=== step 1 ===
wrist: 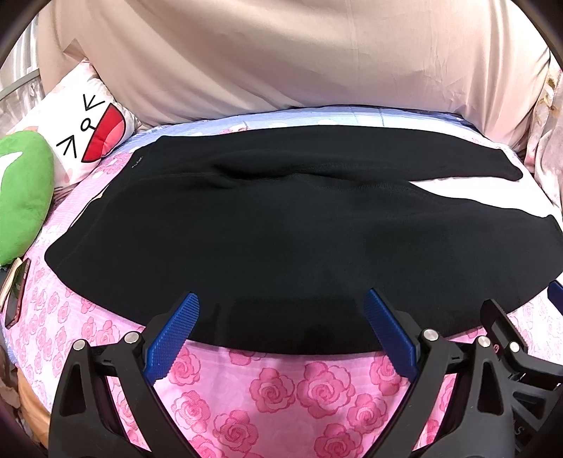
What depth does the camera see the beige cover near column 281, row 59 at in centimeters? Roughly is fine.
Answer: About 32 centimeters from the camera.
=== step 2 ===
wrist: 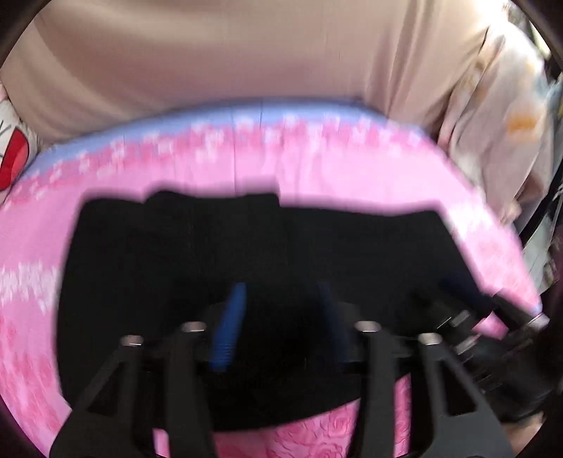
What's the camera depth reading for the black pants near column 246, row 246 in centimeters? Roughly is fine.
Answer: Estimated at 19 centimeters.
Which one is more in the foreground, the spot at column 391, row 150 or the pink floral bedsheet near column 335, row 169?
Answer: The pink floral bedsheet near column 335, row 169, by the look of it.
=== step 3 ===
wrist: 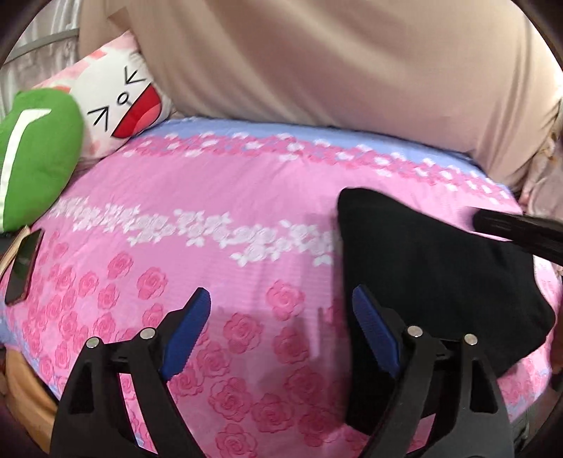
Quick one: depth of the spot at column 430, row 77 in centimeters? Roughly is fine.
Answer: The depth is 30 centimeters.
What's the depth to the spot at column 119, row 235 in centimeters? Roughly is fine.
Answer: 23 centimeters.
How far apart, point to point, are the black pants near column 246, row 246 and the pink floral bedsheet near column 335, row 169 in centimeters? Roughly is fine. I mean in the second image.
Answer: My estimate is 20 centimeters.
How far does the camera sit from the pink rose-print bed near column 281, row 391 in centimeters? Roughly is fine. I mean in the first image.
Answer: It's about 11 centimeters away.
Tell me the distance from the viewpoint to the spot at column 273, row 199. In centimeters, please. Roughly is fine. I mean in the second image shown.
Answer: Its depth is about 23 centimeters.
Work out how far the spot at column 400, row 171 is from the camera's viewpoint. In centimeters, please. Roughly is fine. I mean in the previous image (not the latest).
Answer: Somewhere near 35 centimeters.
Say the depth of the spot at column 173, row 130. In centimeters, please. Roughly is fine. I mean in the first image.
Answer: Depth: 49 centimeters.
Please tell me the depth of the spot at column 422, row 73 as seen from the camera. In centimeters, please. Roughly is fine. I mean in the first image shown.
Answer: Maybe 29 centimeters.
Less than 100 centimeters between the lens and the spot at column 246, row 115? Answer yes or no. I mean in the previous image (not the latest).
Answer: yes
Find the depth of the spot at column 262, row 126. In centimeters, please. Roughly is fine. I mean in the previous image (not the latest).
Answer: It's about 40 centimeters away.
